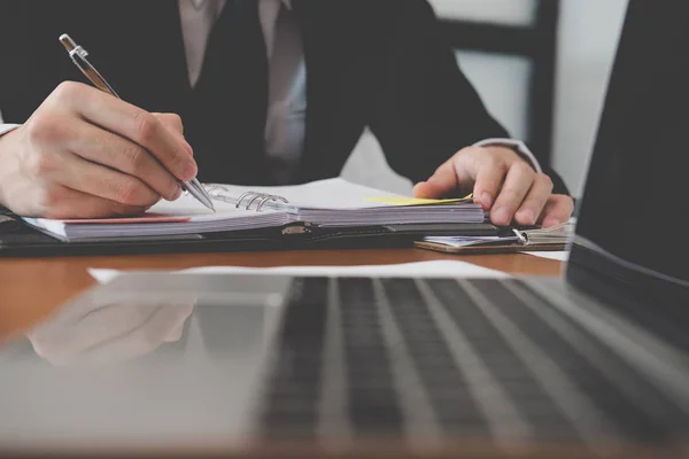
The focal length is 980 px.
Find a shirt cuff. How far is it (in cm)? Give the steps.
Location: (516, 147)
Edge pixels: (481, 140), (542, 169)
Span in pixels = √((542 − 481)² + (169 − 140)²) = 68 px
Real span ≈ 4.9 cm
Depth = focal length × real span ÷ span in pixels = 980 × 4.9 ÷ 68 = 70.6 cm
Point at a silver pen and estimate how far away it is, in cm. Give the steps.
Location: (108, 88)
Edge pixels: (60, 36), (214, 210)
Span in pixels = √((214 − 60)² + (210 − 36)²) = 232 px
Real span ≈ 13.0 cm
Depth = focal length × real span ÷ span in pixels = 980 × 13.0 ÷ 232 = 54.9 cm
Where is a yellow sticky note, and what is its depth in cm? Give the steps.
Location: (415, 201)
Edge pixels: (365, 199), (469, 200)
Span in pixels = √((469 − 365)² + (200 − 199)²) = 104 px
Real span ≈ 6.0 cm
Depth = focal length × real span ÷ span in pixels = 980 × 6.0 ÷ 104 = 56.5 cm
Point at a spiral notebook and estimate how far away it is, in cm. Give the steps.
Location: (269, 212)
Edge pixels: (28, 223), (479, 205)
Span in pixels = √((479 − 28)² + (223 − 205)²) = 451 px
Real span ≈ 24.9 cm
Depth = focal length × real span ÷ span in pixels = 980 × 24.9 ÷ 451 = 54.1 cm
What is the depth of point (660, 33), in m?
0.41
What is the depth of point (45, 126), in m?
0.51
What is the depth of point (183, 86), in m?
0.93
